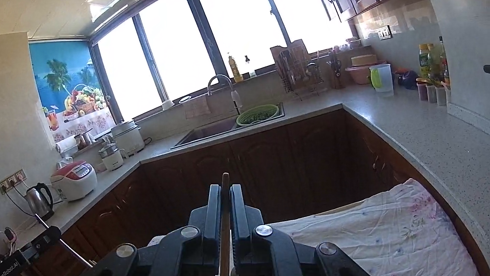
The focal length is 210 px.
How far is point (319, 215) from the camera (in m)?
0.44
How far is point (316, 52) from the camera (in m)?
1.50
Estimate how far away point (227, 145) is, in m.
1.27
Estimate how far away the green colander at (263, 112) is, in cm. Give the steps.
True size ≈ 31.3 cm
Endpoints: (236, 121), (280, 108)
Apparent size = √((280 - 236)² + (121 - 108)²) = 46 px
Distance = focal length × true size / apparent size = 210 × 31.3 / 46 = 142.9 cm
